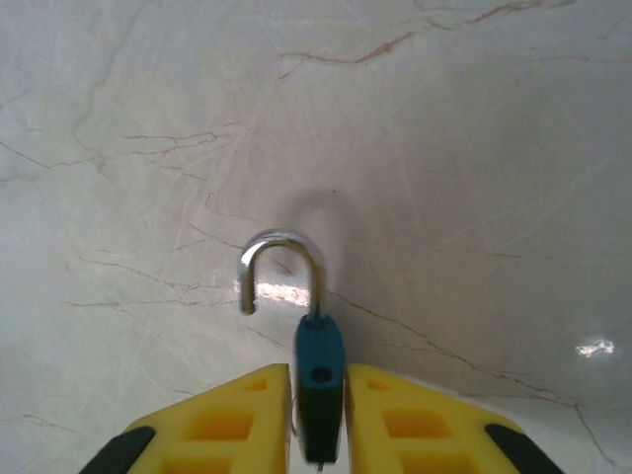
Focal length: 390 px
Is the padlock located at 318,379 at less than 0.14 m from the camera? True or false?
True
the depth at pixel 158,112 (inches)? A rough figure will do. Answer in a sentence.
Pixel 158,112 lies at roughly 4 in from the camera.
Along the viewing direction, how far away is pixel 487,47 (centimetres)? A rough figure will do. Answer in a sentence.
Looking through the camera, pixel 487,47 is about 7 cm away.
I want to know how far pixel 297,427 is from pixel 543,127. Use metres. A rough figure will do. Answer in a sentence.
The distance of pixel 297,427 from pixel 543,127 is about 0.08 m.
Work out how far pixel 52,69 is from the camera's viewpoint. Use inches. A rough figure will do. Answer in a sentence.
The camera is separated from pixel 52,69 by 4 in.
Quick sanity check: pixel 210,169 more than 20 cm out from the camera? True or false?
False
